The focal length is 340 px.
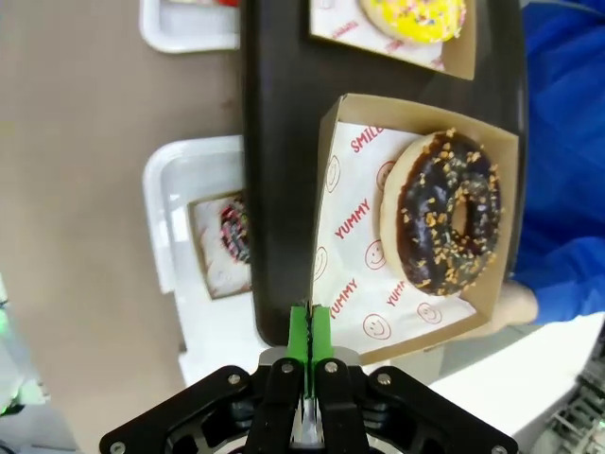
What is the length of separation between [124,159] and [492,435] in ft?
1.398

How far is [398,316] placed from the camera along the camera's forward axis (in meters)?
0.187

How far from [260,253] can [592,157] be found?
0.448m

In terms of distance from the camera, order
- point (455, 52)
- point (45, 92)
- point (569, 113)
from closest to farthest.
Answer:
point (455, 52)
point (45, 92)
point (569, 113)

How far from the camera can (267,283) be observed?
0.797 ft

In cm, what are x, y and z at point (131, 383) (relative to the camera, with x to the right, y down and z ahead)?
(-26.3, 22.9, 44.7)

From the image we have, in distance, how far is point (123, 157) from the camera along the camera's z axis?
369 millimetres

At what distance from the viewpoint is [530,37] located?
14.71 inches

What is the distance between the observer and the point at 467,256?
6.76 inches

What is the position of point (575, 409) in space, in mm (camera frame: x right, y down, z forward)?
(4558, 2924, 3868)

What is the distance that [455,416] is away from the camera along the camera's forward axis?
0.077 m

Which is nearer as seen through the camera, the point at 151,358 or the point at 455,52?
the point at 455,52

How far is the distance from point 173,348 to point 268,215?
1.076ft

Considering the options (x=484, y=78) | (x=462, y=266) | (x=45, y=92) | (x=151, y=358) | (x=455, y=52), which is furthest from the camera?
(x=151, y=358)

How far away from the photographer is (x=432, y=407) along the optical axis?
0.083m

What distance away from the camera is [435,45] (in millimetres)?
235

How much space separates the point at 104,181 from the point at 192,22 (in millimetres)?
219

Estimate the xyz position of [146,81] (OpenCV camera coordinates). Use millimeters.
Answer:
(-187, -182, 353)

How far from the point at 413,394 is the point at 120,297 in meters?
0.428

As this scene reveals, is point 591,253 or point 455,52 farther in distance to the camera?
point 591,253

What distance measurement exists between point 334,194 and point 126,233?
1.093 ft

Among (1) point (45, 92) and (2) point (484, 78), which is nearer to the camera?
(2) point (484, 78)

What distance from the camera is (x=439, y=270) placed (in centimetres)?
16.6
